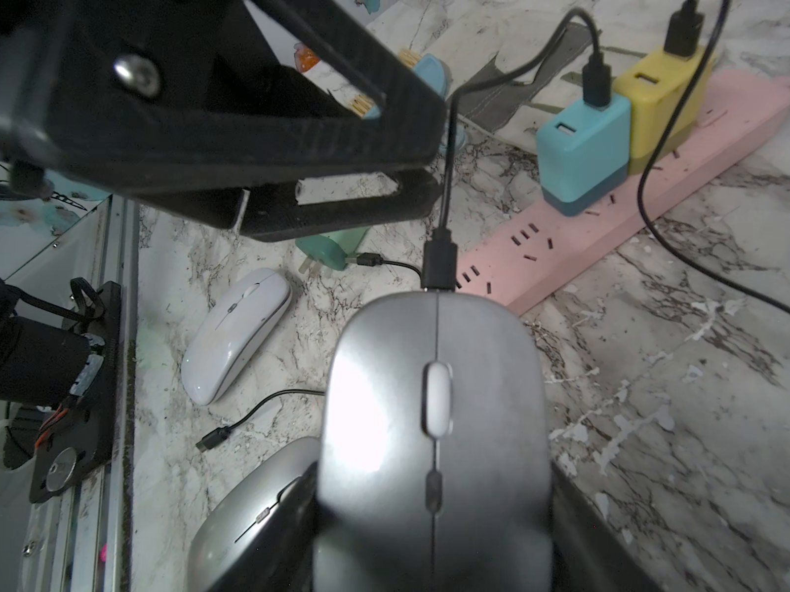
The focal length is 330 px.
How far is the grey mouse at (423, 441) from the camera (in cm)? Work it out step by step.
True size ≈ 5.0 cm
Opposite edges: (322, 441), (547, 441)
Apparent size = 547 − 322 = 225 px
Distance from the camera = focal length × true size ÷ apparent size = 330 × 5.0 ÷ 225 = 7.3 cm
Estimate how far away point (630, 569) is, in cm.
6.1
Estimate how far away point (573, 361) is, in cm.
18.5
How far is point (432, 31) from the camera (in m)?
0.388
